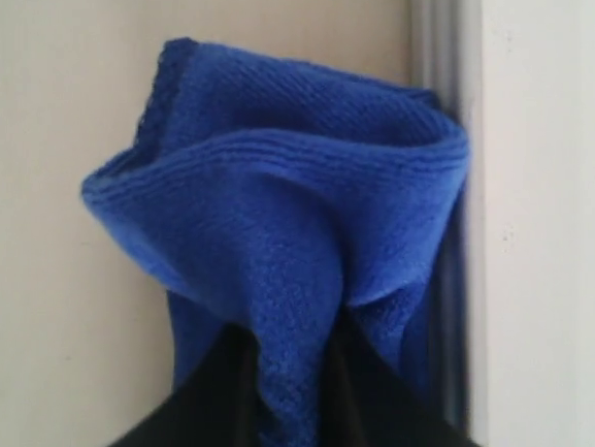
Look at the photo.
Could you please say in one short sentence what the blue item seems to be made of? It seems to be made of a soft, fuzzy fabric.
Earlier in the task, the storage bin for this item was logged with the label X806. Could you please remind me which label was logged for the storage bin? The storage bin was logged with the label X806.
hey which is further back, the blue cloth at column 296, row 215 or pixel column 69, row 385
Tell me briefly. That's pixel column 69, row 385.
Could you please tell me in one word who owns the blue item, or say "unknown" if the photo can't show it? Unknown
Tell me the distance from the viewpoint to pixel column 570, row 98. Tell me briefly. Depth: 4.6 inches.
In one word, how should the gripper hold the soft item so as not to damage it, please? Gently
